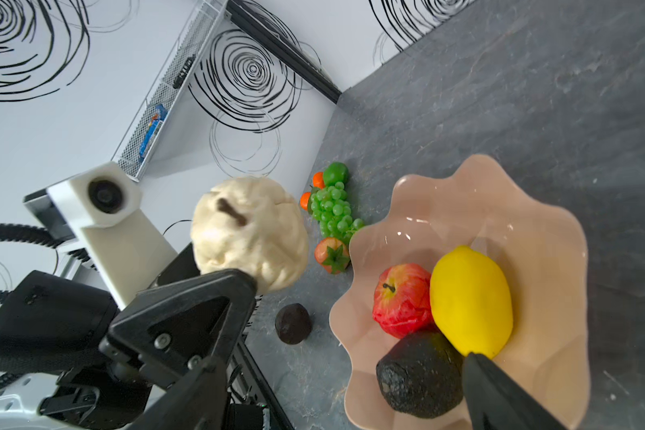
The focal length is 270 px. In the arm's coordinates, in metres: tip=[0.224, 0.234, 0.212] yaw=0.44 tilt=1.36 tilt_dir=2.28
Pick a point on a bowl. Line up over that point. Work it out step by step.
Bowl: at (474, 209)
Spot straight below the gripper: (565, 424)
Gap right in the image ~ 0.016 m, after correcting for the viewing angle (in raw pixels, the point is left of the landing spot)
Gap up in the image ~ 0.159 m
Image right, in the arm's axes = (cos(yaw), sin(yaw)) = (cos(0.44), sin(0.44)) = (0.905, 0.426)
Image up, in the arm's axes = (-sin(yaw), cos(yaw)) = (-0.426, 0.905)
Move = gap right * image right + gap up * image up = 0.016 * (0.905, 0.426) + 0.159 * (-0.426, 0.905) = (-0.053, 0.151) m
New position = tip + move = (0.224, 0.234) + (-0.053, 0.151) = (0.171, 0.385) m
Distance to move = sqrt((-0.053)**2 + 0.151**2) = 0.160 m
Lined up to begin with (within 0.02 m)? 0.160 >= 0.02, so no
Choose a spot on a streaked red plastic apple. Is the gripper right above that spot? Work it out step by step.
Streaked red plastic apple: at (401, 294)
Spot straight below the gripper: (565, 424)
Gap right in the image ~ -0.061 m
Gap up in the image ~ 0.092 m
Image right, in the arm's axes = (cos(yaw), sin(yaw)) = (cos(0.44), sin(0.44)) = (0.905, 0.426)
Image up, in the arm's axes = (-sin(yaw), cos(yaw)) = (-0.426, 0.905)
Move = gap right * image right + gap up * image up = -0.061 * (0.905, 0.426) + 0.092 * (-0.426, 0.905) = (-0.094, 0.057) m
New position = tip + move = (0.224, 0.234) + (-0.094, 0.057) = (0.130, 0.291) m
Distance to move = sqrt((-0.094)**2 + 0.057**2) = 0.110 m
Lined up (within 0.02 m)? 0.110 >= 0.02, so no
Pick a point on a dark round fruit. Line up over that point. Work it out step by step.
Dark round fruit: at (291, 321)
Spot straight below the gripper: (565, 424)
Gap right in the image ~ -0.310 m
Gap up in the image ~ 0.160 m
Image right, in the arm's axes = (cos(yaw), sin(yaw)) = (cos(0.44), sin(0.44)) = (0.905, 0.426)
Image up, in the arm's axes = (-sin(yaw), cos(yaw)) = (-0.426, 0.905)
Move = gap right * image right + gap up * image up = -0.310 * (0.905, 0.426) + 0.160 * (-0.426, 0.905) = (-0.349, 0.013) m
New position = tip + move = (0.224, 0.234) + (-0.349, 0.013) = (-0.125, 0.247) m
Distance to move = sqrt((-0.349)**2 + 0.013**2) = 0.349 m
Lined up to begin with (within 0.02 m)? 0.349 >= 0.02, so no
